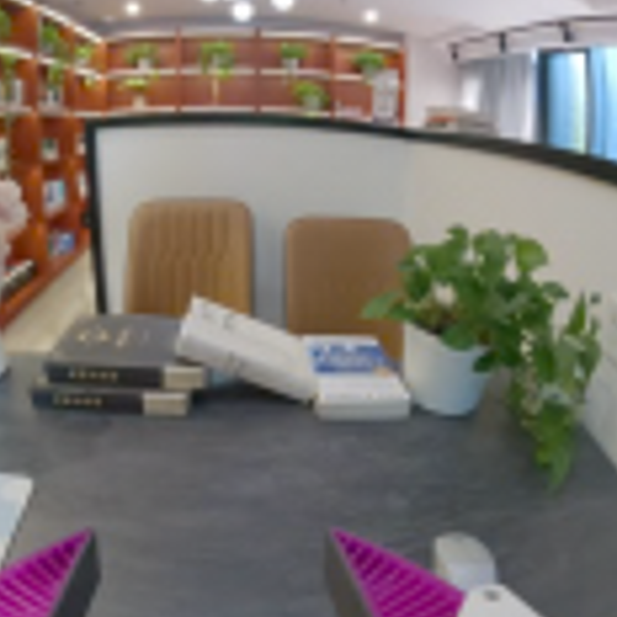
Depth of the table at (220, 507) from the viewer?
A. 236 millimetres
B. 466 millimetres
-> B
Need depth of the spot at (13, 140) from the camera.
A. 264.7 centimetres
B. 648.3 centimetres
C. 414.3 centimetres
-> A
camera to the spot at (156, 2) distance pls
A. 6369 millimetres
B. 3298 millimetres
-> B
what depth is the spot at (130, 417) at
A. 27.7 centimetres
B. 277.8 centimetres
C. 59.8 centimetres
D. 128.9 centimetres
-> C
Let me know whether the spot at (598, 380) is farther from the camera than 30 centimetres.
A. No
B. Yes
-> B
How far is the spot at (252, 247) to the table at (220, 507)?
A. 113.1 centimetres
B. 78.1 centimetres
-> A
